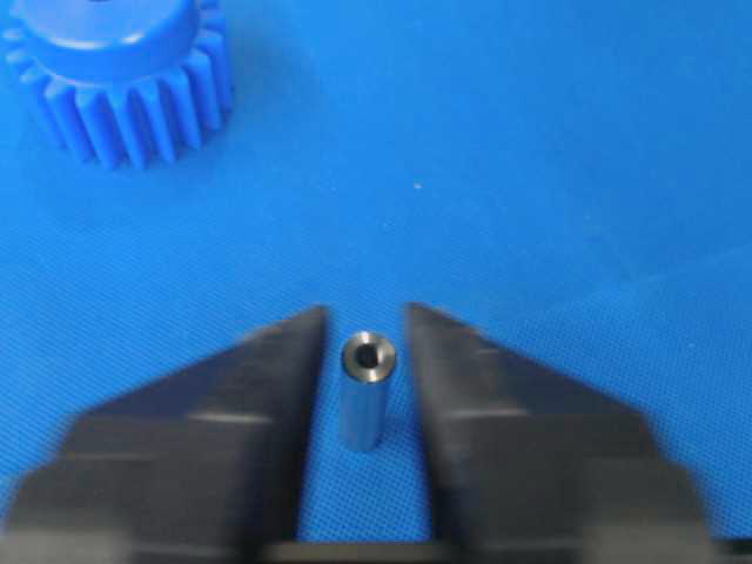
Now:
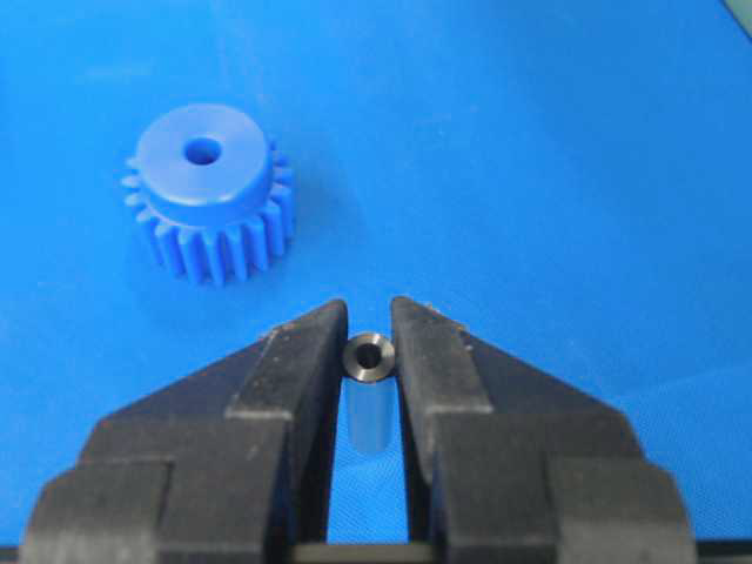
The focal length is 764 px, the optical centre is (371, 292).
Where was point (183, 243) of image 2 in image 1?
[83, 106]
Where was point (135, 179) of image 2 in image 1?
[21, 30]
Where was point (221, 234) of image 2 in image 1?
[132, 92]
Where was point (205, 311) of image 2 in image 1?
[121, 200]
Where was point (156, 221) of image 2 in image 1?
[47, 80]
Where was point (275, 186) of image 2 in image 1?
[202, 32]
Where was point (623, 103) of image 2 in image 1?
out of view
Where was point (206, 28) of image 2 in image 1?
out of view
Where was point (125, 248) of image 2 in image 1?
[17, 129]
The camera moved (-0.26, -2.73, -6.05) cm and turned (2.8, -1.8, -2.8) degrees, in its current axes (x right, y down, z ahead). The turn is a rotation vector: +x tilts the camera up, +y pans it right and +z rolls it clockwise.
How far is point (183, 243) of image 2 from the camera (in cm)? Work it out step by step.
Same point in image 1: (83, 106)
Lens distortion: small
With the camera's turn undone = (83, 106) rotated by (-2.8, 1.8, 2.8) degrees = (121, 134)
Shift in y = 134 - 243 = -109 px
Pixels from centre = 134 - 292 = -158 px
Depth = (focal length * move down - pixels from centre * move ahead) / shift = (764 * (-2.73) - (-158) * (-6.05)) / (-109) = (-2085.72 - 955.9) / (-109) = -3041.62 / (-109) = 27.9 cm
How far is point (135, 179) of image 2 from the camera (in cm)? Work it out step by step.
Same point in image 1: (21, 30)
Lens distortion: small
With the camera's turn undone = (21, 30) rotated by (-2.8, 1.8, 2.8) degrees = (67, 59)
Shift in y = 59 - 179 = -120 px
Pixels from centre = 59 - 292 = -233 px
Depth = (focal length * move down - pixels from centre * move ahead) / shift = (764 * (-2.73) - (-233) * (-6.05)) / (-120) = (-2085.72 - 1409.65) / (-120) = -3495.37 / (-120) = 29.1 cm
